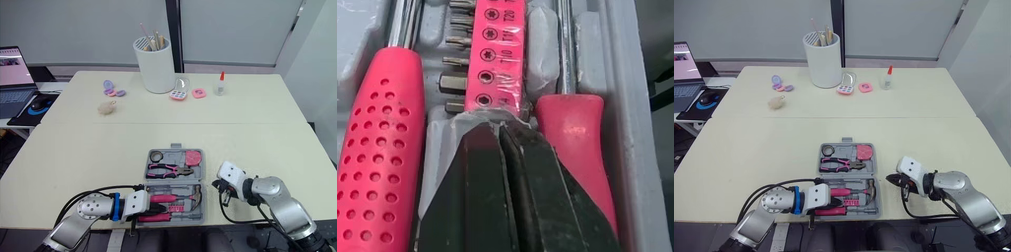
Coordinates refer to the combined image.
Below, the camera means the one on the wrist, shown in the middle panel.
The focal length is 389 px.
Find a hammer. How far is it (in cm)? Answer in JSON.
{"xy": [389, 155], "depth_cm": 9.8}
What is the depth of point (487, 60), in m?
0.113
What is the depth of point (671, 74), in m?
0.298
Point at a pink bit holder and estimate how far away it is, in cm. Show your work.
Location: (493, 47)
Edge pixels: (470, 47), (524, 53)
Span in pixels = √((524 − 470)² + (53 − 47)²) = 54 px
Actual span ≈ 1.6 cm
Depth = focal length × actual span ÷ span in pixels = 389 × 1.6 ÷ 54 = 11.5 cm
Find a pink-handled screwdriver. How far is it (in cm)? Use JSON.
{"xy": [571, 126], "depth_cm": 10.1}
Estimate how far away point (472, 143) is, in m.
0.083
